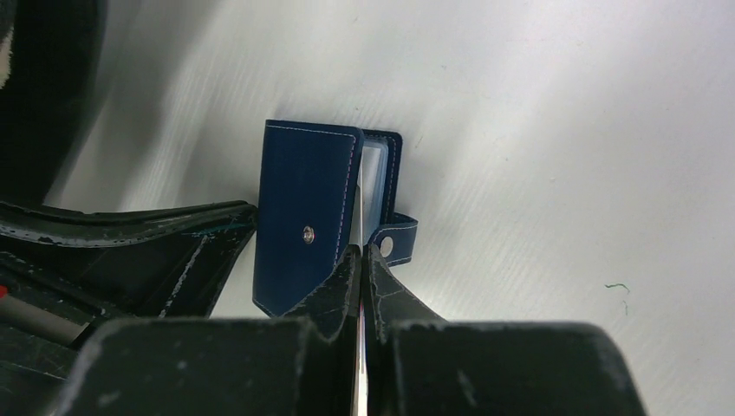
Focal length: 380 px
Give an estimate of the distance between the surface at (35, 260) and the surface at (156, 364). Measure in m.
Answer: ~0.143 m.
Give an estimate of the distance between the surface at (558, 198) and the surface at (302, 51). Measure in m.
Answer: ~0.156 m.
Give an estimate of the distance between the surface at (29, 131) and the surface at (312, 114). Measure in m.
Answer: ~0.156 m.
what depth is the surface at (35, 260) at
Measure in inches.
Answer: ~5.2 in.
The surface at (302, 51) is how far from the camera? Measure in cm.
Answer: ~20.7 cm.
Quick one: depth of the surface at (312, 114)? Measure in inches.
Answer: ~8.3 in.
